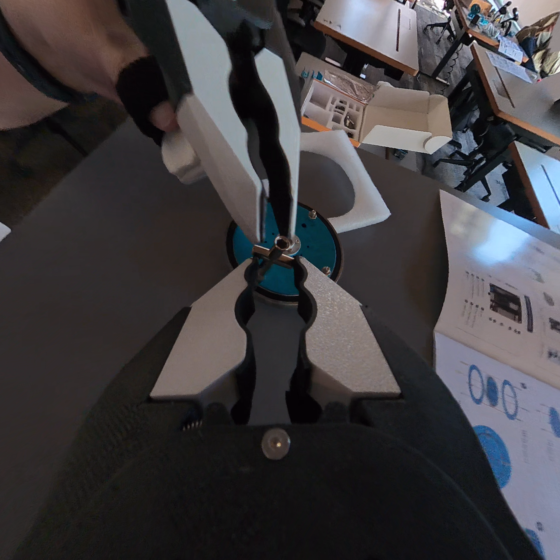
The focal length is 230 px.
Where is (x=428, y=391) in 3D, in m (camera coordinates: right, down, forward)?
(0.041, 0.031, 0.064)

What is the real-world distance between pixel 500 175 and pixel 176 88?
13.335ft

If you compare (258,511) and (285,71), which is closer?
(258,511)

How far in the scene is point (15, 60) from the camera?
0.137 metres

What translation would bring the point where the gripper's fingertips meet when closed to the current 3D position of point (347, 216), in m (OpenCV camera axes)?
(0.066, -0.047, 0.072)

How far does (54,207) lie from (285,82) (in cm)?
18.5

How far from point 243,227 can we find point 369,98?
5.584 feet

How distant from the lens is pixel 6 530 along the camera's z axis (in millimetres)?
107

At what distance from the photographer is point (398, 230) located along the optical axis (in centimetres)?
25.8

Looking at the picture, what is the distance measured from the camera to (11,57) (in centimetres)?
13.5

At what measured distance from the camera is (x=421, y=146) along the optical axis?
3.152ft

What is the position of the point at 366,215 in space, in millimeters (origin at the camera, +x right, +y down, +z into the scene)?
(84, -62, 228)

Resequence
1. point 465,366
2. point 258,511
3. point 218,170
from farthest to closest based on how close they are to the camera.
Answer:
1. point 465,366
2. point 218,170
3. point 258,511

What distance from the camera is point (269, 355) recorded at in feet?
0.555

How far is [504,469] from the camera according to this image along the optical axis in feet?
0.579

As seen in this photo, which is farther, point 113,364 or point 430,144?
point 430,144

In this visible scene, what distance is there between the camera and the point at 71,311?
15.0 cm

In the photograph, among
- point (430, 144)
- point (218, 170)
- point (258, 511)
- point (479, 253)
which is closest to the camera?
point (258, 511)

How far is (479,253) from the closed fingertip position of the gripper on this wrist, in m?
0.245

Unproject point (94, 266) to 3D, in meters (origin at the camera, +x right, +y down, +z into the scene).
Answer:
(-0.129, -0.009, 0.164)

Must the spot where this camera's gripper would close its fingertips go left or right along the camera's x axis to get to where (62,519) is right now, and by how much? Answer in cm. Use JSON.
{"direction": "left", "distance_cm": 3.8}

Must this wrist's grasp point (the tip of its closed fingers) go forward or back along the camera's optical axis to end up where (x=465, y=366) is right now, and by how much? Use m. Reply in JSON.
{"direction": "forward", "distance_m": 0.051}

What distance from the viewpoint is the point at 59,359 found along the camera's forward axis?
0.453 feet

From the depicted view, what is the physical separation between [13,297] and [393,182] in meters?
0.364

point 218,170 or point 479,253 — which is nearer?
point 218,170

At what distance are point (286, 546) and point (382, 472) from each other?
21 mm

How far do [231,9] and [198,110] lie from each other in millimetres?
62
